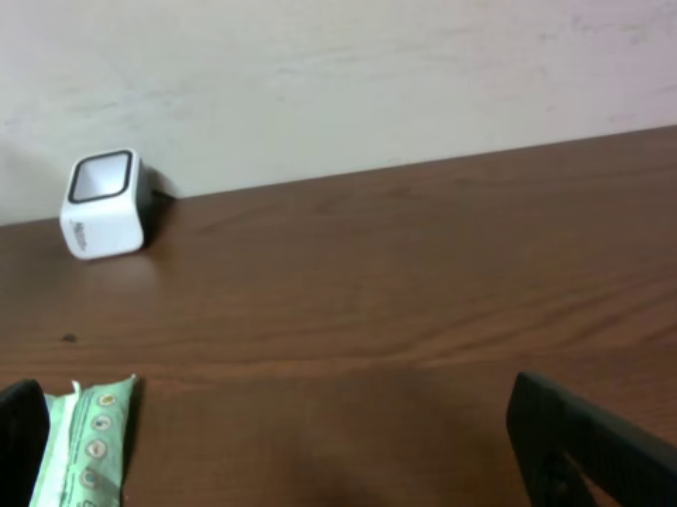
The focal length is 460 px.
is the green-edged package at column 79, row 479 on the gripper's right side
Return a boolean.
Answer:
False
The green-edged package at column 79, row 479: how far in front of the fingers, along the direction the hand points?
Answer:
Approx. 0.104 meters
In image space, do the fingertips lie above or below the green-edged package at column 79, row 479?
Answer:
Above
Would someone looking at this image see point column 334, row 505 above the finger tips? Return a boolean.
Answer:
False
